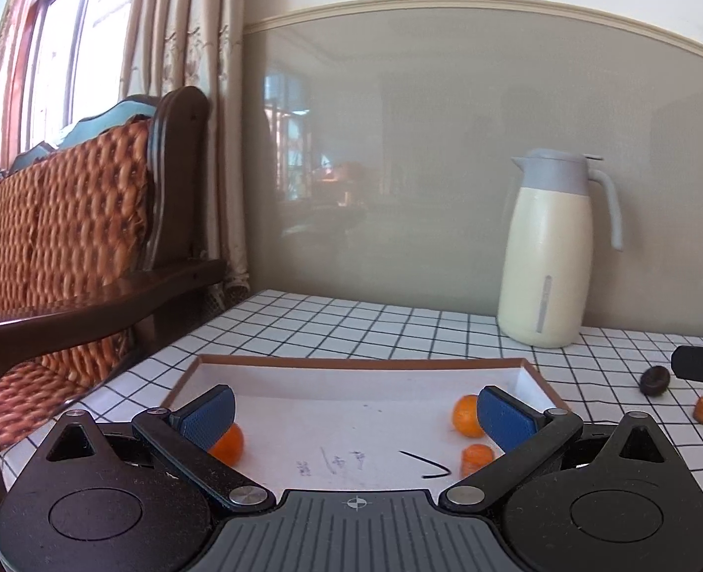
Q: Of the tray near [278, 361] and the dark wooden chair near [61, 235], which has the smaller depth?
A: the tray
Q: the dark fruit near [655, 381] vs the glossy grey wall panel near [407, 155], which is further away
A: the glossy grey wall panel
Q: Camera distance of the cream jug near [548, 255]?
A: 0.432 meters
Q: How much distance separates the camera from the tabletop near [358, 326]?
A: 0.538 meters
